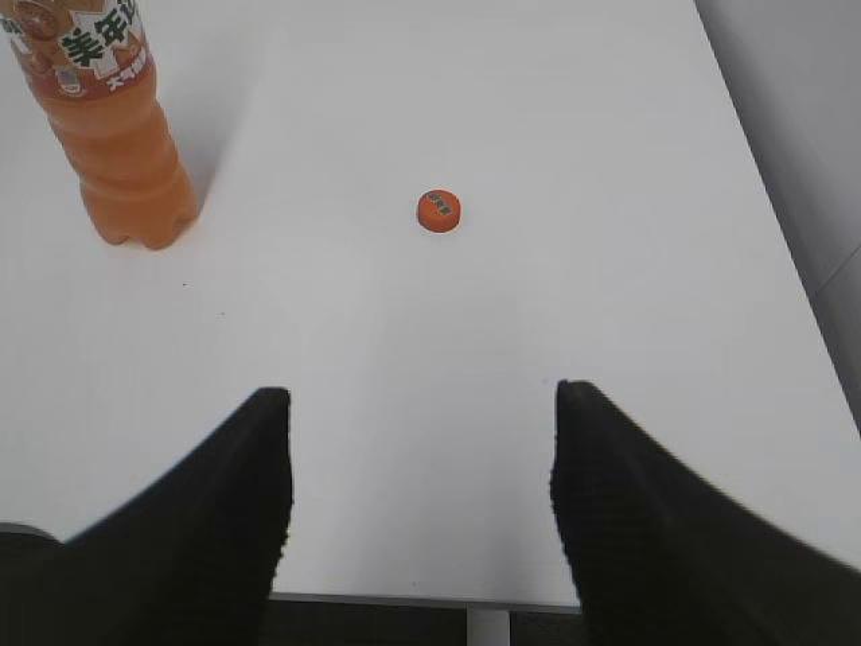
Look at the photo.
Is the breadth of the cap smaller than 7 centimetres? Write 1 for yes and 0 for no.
1
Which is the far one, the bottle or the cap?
cap
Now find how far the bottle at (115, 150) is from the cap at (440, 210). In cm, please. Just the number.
18.8
